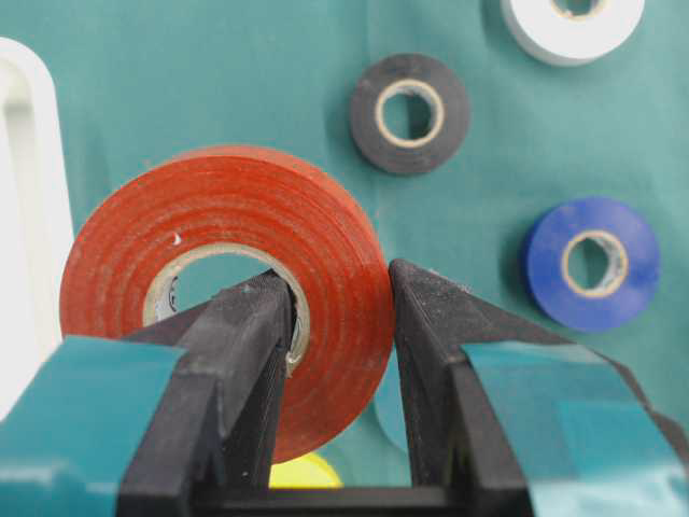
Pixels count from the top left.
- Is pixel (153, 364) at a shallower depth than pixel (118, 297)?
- Yes
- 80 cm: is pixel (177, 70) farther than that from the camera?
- No
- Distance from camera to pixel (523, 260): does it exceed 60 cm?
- No
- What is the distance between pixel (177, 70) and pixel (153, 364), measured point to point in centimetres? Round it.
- Approximately 33 cm
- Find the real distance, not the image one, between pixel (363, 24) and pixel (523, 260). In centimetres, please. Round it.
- Approximately 16 cm
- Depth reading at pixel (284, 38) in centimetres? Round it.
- Approximately 40 cm
